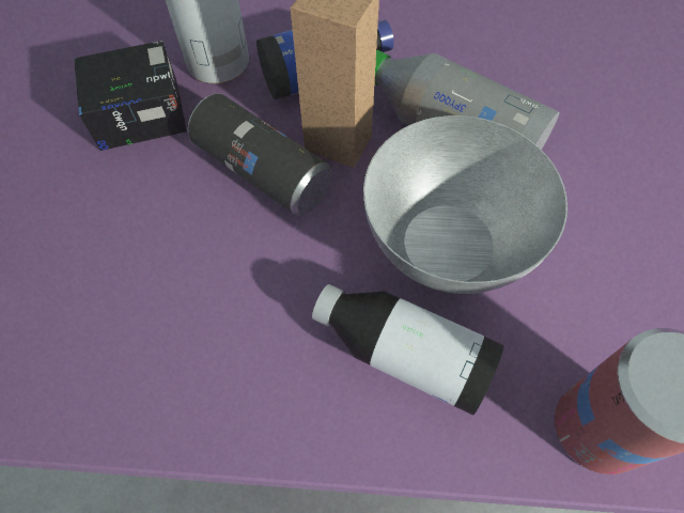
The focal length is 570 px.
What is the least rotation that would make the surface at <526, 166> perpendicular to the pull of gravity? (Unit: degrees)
74°
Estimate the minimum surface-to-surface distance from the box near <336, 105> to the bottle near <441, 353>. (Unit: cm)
14 centimetres
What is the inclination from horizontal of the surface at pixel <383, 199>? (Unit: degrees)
62°
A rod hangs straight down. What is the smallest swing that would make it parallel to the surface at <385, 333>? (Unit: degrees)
66°
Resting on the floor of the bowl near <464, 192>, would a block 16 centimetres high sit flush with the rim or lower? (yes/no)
No
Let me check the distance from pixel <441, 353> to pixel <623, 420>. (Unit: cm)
12 centimetres
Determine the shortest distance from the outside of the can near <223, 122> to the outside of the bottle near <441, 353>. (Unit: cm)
8 centimetres
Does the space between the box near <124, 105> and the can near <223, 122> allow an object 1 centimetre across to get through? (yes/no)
Yes
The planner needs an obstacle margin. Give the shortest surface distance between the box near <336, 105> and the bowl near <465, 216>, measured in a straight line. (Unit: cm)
4 centimetres
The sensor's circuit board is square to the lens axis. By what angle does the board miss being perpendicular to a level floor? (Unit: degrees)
62°
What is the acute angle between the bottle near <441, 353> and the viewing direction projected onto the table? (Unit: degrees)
62°
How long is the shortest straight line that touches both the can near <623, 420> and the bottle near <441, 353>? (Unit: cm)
5 centimetres
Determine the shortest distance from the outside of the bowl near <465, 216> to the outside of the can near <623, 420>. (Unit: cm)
8 centimetres
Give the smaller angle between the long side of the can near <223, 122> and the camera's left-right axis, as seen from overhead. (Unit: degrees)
39°
